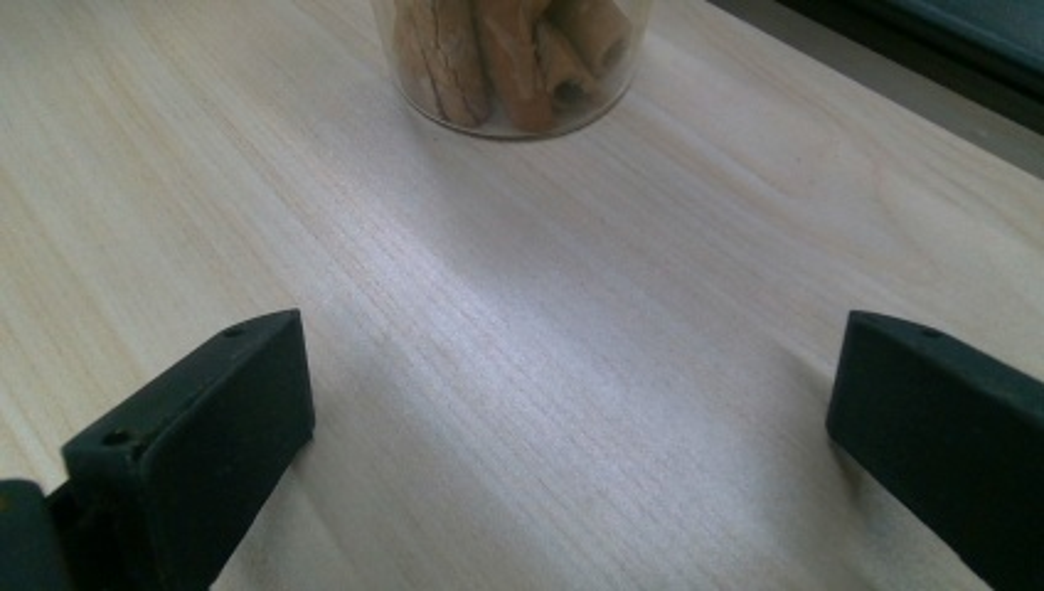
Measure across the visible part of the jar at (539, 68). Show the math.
Physical size ≈ 5.6 cm
Edge pixels: (392, 68), (631, 68)
Size in the image = 631 - 392 = 239 px
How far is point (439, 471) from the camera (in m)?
0.09
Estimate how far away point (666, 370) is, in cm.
10.1
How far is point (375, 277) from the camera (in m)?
0.11
